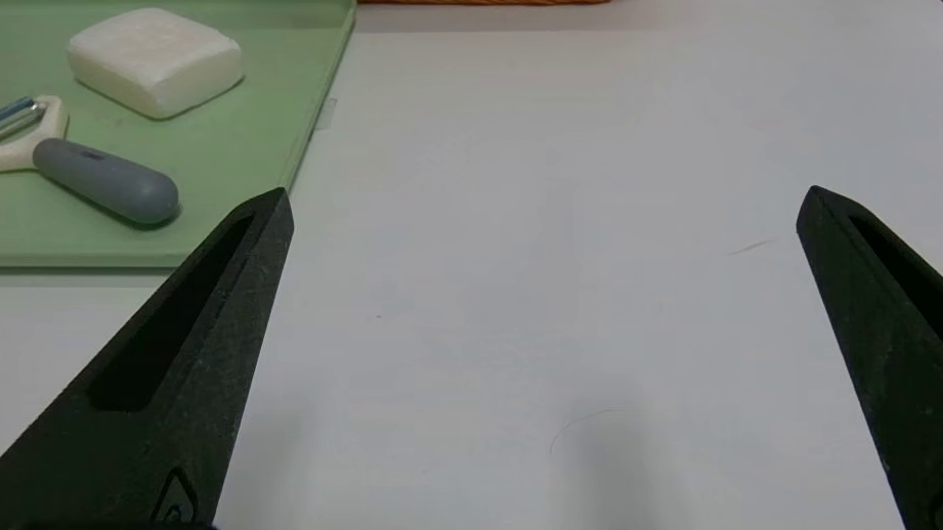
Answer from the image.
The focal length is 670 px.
<question>If the camera turned toward the tray at <4, 219> and badly overshot, from which edge of the view would the tray at <4, 219> leave, left or right?
A) right
B) left</question>
<answer>A</answer>
<question>After spinning the image half a turn, is the tray at <4, 219> on the left-hand side?
A) no
B) yes</question>
<answer>A</answer>
